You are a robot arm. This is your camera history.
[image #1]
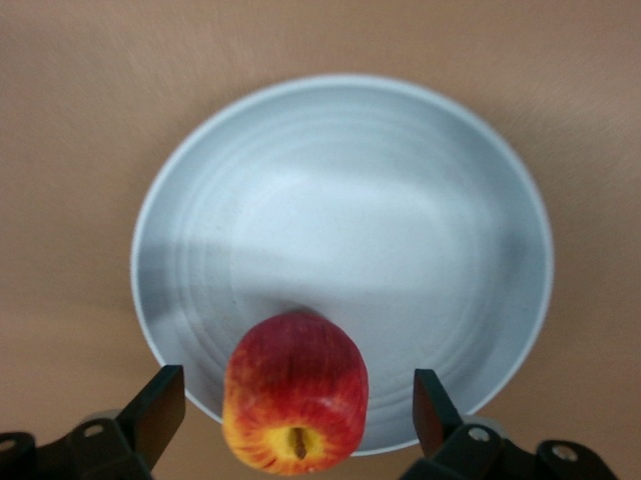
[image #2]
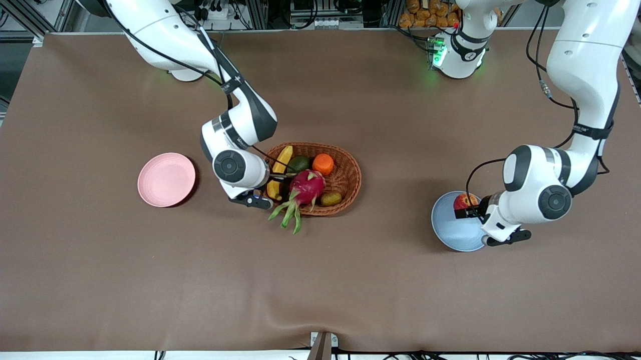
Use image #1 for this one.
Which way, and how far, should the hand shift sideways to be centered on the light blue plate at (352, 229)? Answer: 0.024 m right
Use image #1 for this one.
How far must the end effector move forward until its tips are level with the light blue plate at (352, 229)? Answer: 0.037 m
